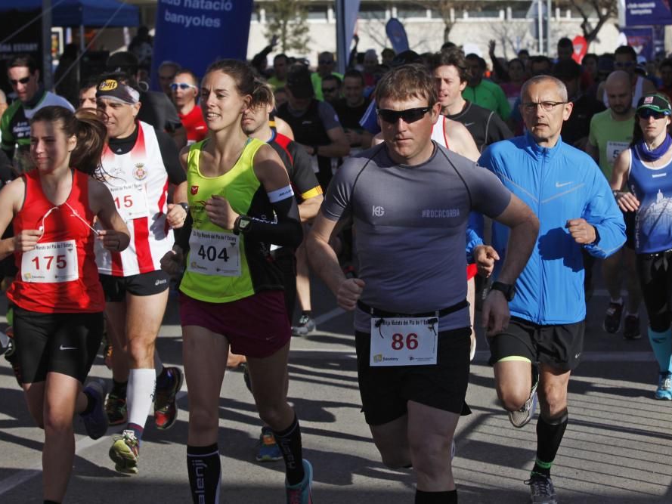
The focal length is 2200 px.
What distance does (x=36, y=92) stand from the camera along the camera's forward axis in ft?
57.8

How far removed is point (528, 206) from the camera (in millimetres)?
8422

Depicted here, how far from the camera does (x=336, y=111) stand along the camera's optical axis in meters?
24.4

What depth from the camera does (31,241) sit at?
9.09 metres

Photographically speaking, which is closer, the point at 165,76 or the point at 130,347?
the point at 130,347

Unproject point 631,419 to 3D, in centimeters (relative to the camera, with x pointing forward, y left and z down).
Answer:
(1259, -169, 96)

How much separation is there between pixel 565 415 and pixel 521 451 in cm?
172

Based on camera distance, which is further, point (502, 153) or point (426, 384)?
point (502, 153)

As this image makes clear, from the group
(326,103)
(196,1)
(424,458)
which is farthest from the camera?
(196,1)

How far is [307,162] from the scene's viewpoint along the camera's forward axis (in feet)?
37.2

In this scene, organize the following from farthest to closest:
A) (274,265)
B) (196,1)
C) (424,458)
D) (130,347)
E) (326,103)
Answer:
1. (196,1)
2. (326,103)
3. (130,347)
4. (274,265)
5. (424,458)

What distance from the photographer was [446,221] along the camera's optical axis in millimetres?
7970

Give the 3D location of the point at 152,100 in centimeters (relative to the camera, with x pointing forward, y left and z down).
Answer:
(1771, 148, -122)

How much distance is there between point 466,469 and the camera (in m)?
10.9

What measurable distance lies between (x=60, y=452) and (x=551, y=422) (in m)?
2.20

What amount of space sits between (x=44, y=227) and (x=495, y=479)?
102 inches

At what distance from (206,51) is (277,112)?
339 cm

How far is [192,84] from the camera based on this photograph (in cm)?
1787

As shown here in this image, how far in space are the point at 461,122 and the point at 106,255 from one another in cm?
317

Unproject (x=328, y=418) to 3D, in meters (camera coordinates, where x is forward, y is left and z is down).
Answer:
(12.99, 0.04, 0.98)

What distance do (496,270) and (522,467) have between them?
1.59 m

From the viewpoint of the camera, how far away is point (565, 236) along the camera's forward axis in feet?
31.3

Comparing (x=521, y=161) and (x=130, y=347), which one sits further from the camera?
(x=130, y=347)
